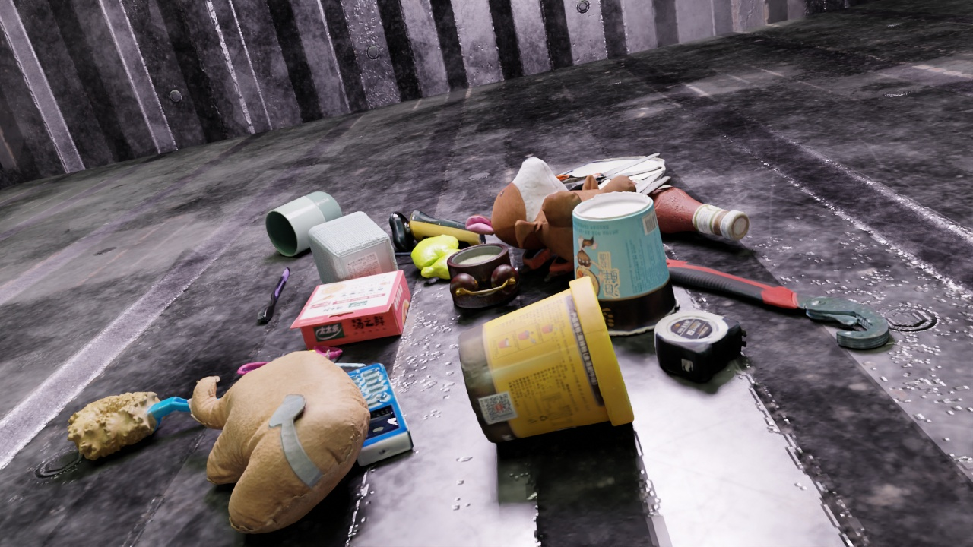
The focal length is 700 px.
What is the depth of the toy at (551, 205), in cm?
82.8
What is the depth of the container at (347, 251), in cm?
93.4
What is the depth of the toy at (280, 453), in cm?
59.3
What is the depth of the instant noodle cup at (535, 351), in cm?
55.5
